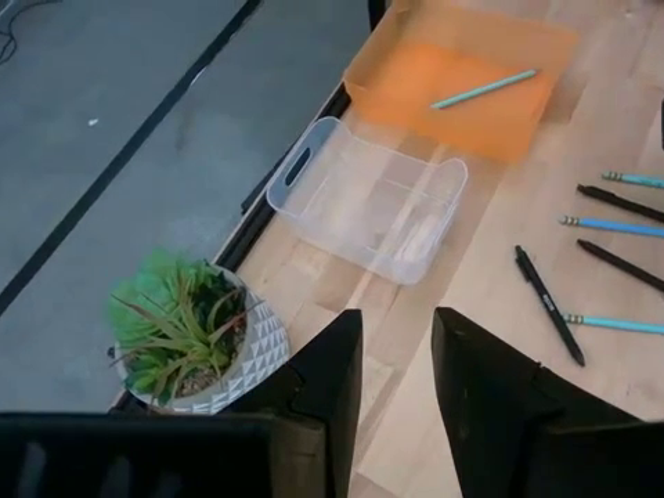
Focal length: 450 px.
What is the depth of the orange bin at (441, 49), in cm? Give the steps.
Physical span: about 25.8 cm
Opposite edges: (366, 43), (547, 100)
Span in pixels = sqrt((547 - 366)^2 + (100 - 43)^2) = 190 px
Distance from the camera = focal length * physical span / span in pixels = 450 * 25.8 / 190 = 61.1 cm
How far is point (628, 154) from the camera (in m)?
0.551
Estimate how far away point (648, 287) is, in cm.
47.6
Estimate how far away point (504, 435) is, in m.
0.065
